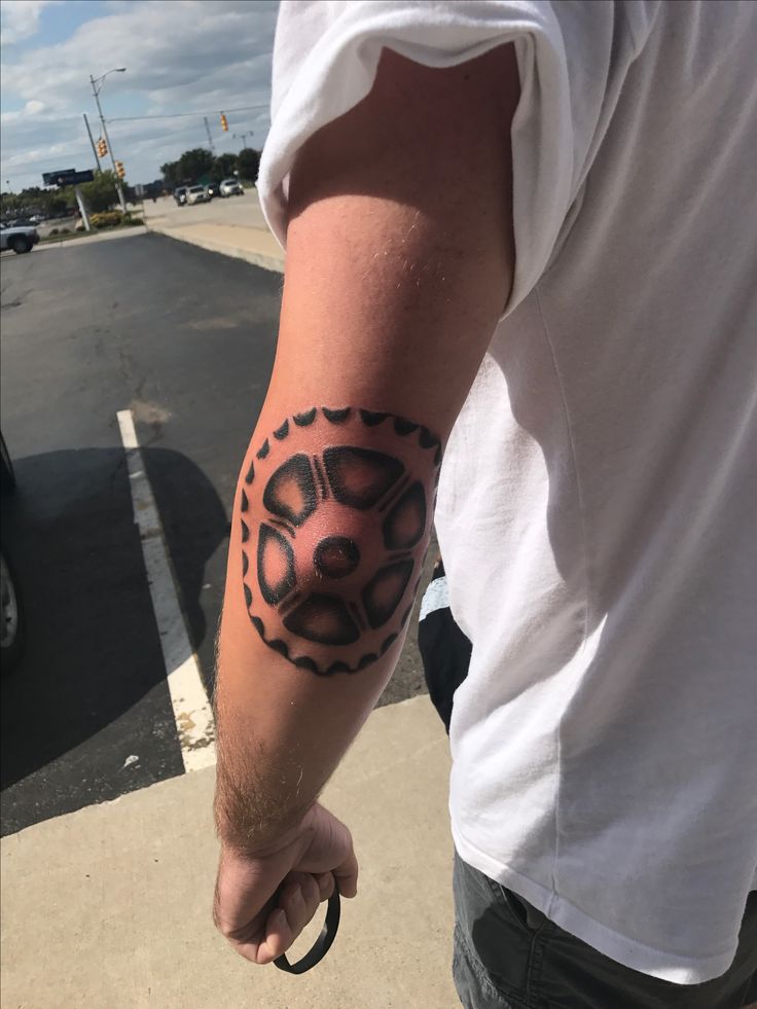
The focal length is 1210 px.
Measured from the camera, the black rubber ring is 707 mm away.
